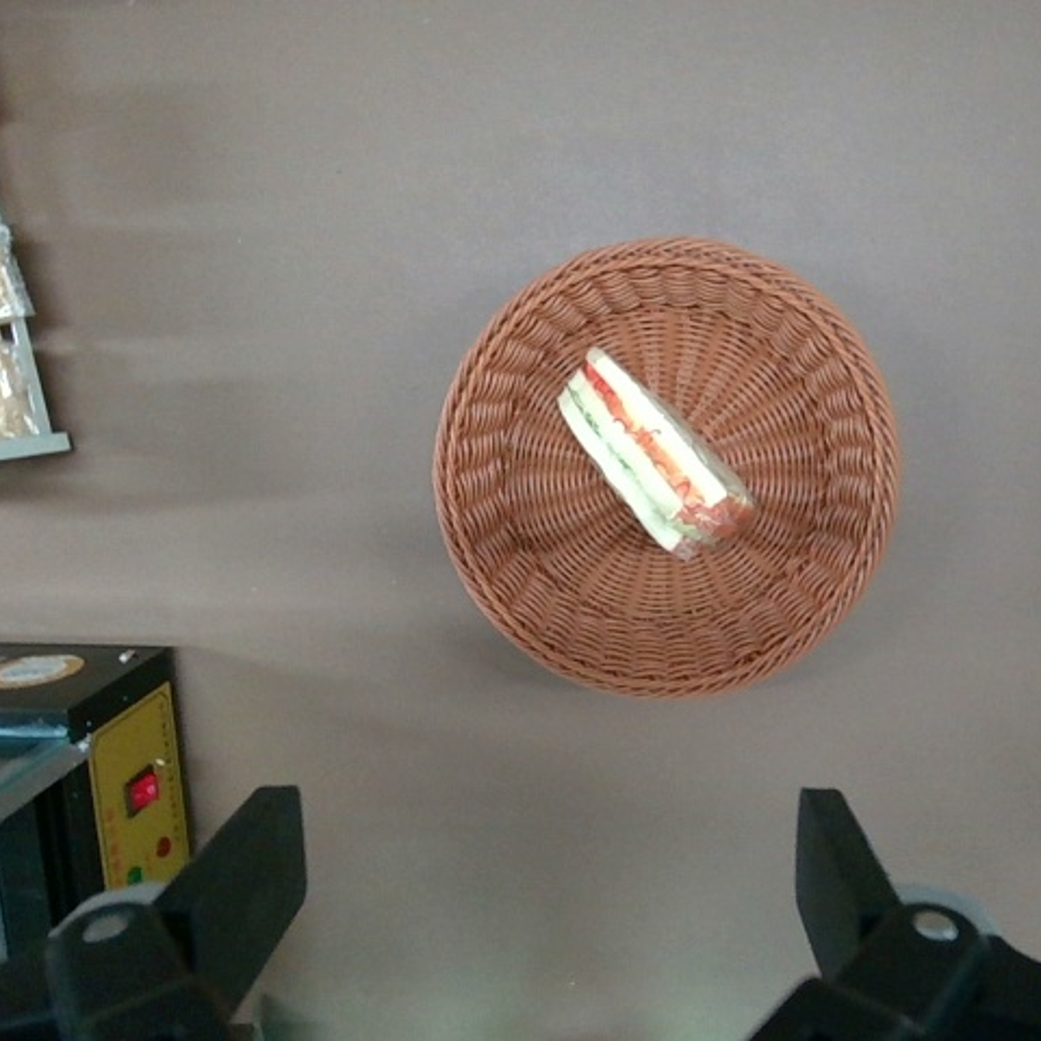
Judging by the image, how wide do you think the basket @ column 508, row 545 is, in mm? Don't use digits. two hundred ninety millimetres
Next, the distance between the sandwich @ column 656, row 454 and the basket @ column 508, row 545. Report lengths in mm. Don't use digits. one hundred forty-eight millimetres
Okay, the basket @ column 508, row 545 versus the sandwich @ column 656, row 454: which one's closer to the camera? the sandwich
